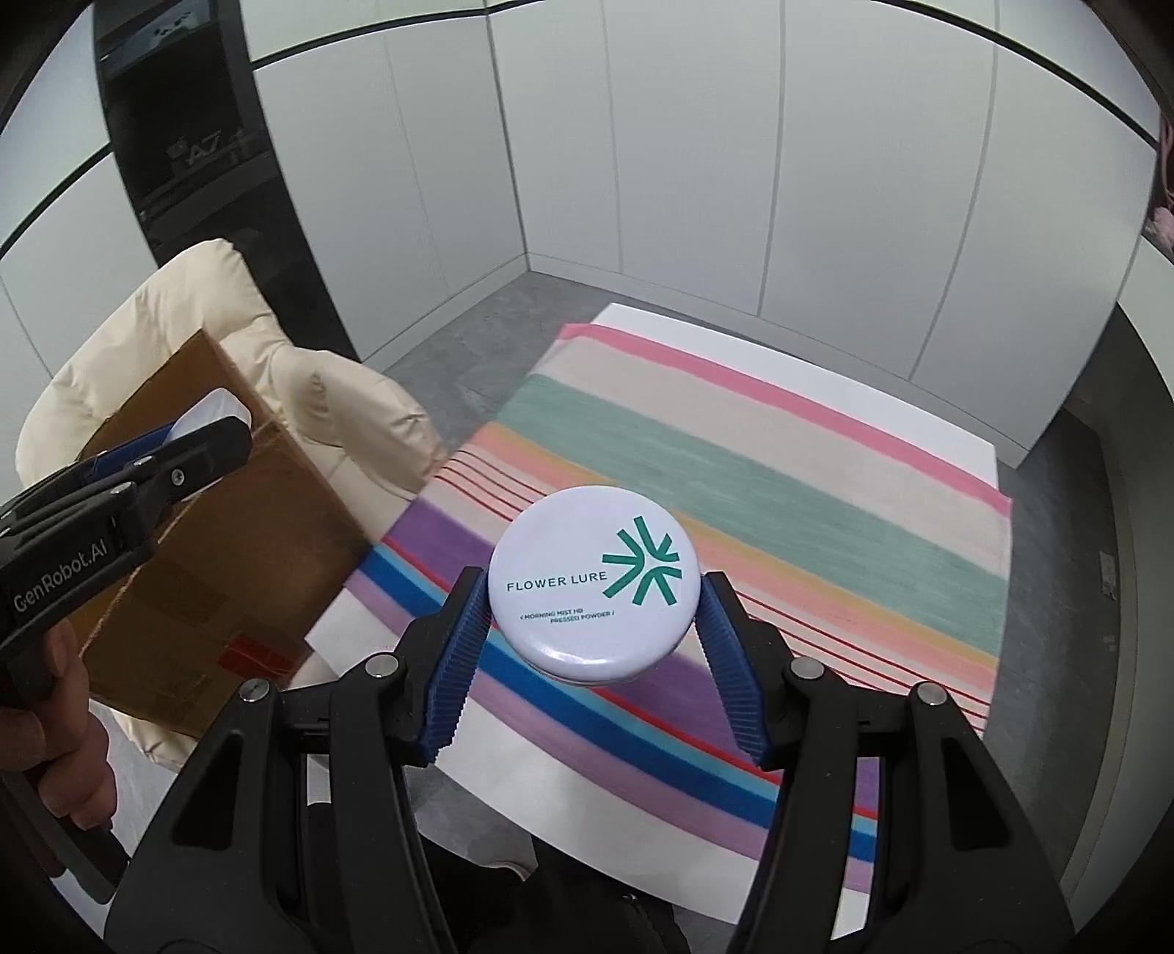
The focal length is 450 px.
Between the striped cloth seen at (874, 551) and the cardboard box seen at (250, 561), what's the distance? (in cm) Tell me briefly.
Roughly 50.4cm in a straight line.

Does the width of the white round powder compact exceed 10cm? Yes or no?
no

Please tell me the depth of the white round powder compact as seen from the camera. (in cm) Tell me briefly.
Depth: 11.3cm.

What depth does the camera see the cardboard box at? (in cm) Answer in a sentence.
I'd estimate 26.4cm.

